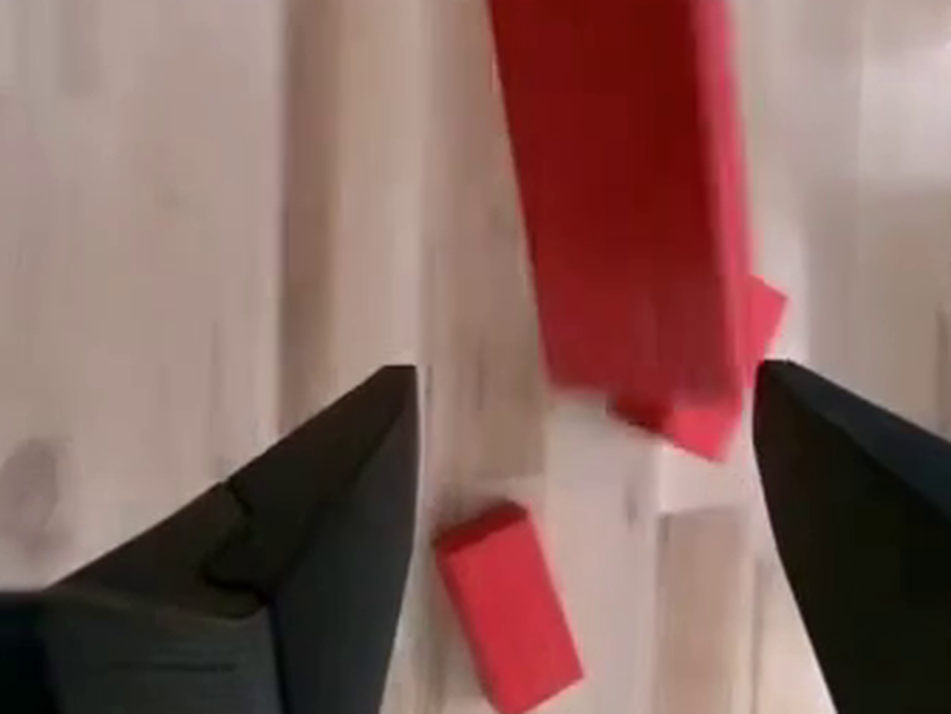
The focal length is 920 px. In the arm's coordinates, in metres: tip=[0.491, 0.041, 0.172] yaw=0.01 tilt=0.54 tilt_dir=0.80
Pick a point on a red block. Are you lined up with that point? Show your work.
Red block: pixel (488, 551)
Going straight down, the gripper lands at: (316, 312)
Gap right in the image ≈ 0.051 m
Gap up in the image ≈ -0.075 m
Image right, in the arm's axes = (cos(yaw), sin(yaw)) = (cos(0.01), sin(0.01)) = (1.000, 0.010)
Image up, in the arm's axes = (-sin(yaw), cos(yaw)) = (-0.010, 1.000)
Move = gap right * image right + gap up * image up = 0.051 * (1.000, 0.010) + (-0.075) * (-0.010, 1.000) = (0.052, -0.074) m
Target = tip + move = (0.491, 0.041) + (0.052, -0.074) = (0.543, -0.033) m
Length of the move = sqrt(0.052^2 + (-0.074)^2) = 0.090 m
Lined up (within 0.02 m)? 0.090 >= 0.02, so no
